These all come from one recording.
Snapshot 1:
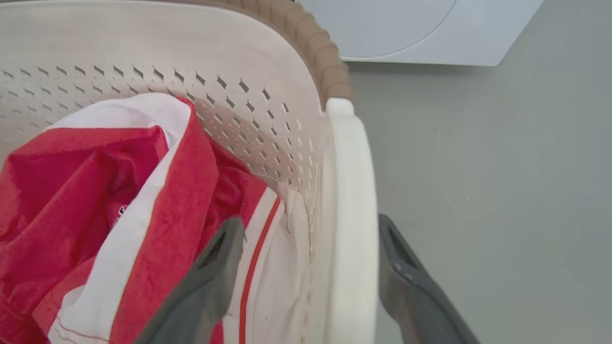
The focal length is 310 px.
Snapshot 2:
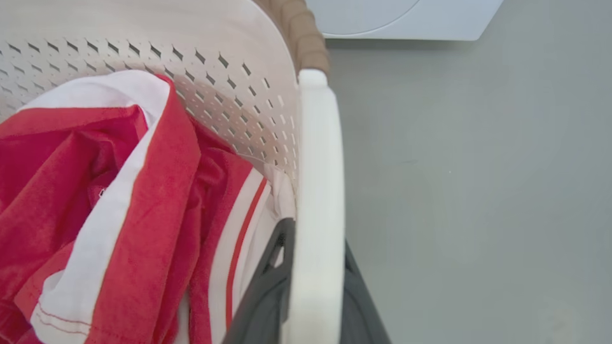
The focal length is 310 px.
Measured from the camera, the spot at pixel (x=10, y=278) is 15.6 cm away.
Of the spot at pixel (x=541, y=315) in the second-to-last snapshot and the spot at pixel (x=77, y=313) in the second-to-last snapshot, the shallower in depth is the spot at pixel (x=77, y=313) in the second-to-last snapshot.
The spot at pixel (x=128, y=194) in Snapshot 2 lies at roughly 14.5 cm from the camera.
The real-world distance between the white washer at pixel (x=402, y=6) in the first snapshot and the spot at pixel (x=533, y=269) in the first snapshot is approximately 19.6 cm.
